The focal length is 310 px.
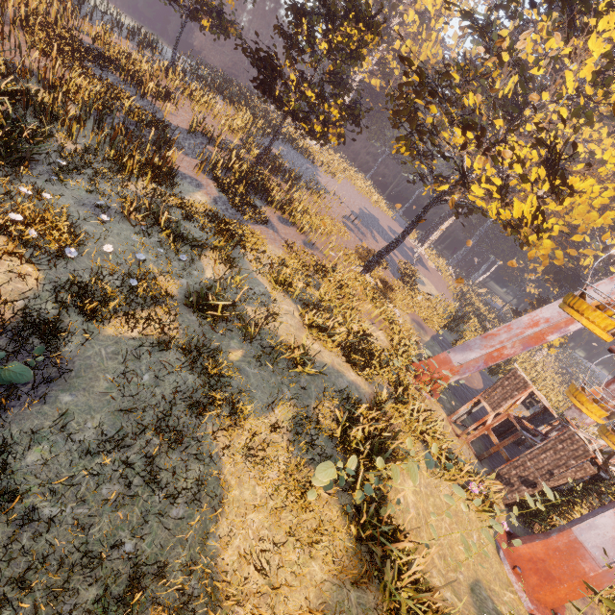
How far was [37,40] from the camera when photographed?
1617 cm

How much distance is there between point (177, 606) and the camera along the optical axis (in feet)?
16.0

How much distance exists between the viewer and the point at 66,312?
689cm

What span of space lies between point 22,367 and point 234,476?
442 centimetres

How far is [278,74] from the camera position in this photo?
57.7 ft

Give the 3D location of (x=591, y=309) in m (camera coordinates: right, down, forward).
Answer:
(8.02, 0.07, 8.68)

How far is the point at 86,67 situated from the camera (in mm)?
16781

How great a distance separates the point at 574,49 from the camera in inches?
537

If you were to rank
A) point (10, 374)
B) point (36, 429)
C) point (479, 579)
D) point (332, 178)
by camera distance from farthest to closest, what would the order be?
1. point (332, 178)
2. point (479, 579)
3. point (36, 429)
4. point (10, 374)

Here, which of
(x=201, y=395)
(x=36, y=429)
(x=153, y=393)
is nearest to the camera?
(x=36, y=429)

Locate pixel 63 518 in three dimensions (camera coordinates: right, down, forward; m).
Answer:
(-3.86, 3.34, 4.87)

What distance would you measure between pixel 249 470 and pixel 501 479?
11.2m

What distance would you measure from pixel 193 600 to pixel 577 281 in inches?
1920

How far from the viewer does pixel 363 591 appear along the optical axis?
6.20m

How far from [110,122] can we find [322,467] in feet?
59.8

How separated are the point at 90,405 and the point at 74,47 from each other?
22475 mm

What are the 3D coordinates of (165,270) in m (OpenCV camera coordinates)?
(-4.63, -1.21, 10.04)

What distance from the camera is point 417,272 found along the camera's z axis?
3475cm

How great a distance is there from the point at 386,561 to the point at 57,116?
1869cm

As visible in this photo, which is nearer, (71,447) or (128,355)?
(71,447)

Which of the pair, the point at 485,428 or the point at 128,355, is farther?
the point at 485,428

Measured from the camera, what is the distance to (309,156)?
36.6 meters
